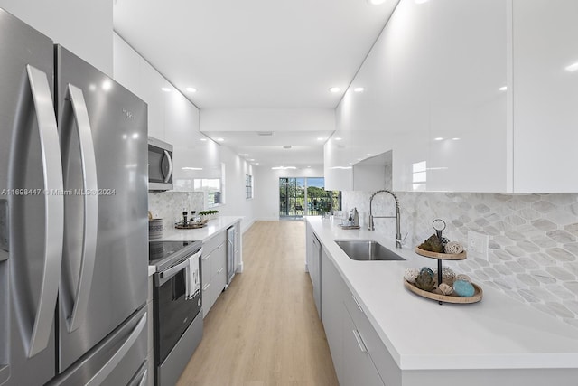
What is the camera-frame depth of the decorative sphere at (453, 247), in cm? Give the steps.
Edges: (444, 247), (463, 247)
Physical span parallel to the image plane ≈ 8.0 cm
Apparent span = 463 - 444 = 19 px
Focal length ≈ 270 px
Distance = focal length * physical span / apparent span = 270 * 8.0 / 19 = 113.7 cm
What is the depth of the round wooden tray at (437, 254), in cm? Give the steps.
Edges: (415, 252), (466, 256)
Physical span parallel to the image plane ≈ 21.3 cm
Apparent span = sqrt((466 - 415)^2 + (256 - 252)^2) = 51 px
Distance = focal length * physical span / apparent span = 270 * 21.3 / 51 = 112.8 cm
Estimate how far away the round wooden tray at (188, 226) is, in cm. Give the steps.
Edges: (174, 225), (206, 225)
Physical span parallel to the image plane ≈ 39.9 cm
Apparent span = 206 - 174 = 32 px
Distance = focal length * physical span / apparent span = 270 * 39.9 / 32 = 336.7 cm
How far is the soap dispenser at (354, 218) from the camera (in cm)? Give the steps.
Edges: (355, 207), (356, 227)
Physical span parallel to the image plane ≈ 25.2 cm
Apparent span = sqrt((356 - 355)^2 + (227 - 207)^2) = 20 px
Distance = focal length * physical span / apparent span = 270 * 25.2 / 20 = 340.2 cm
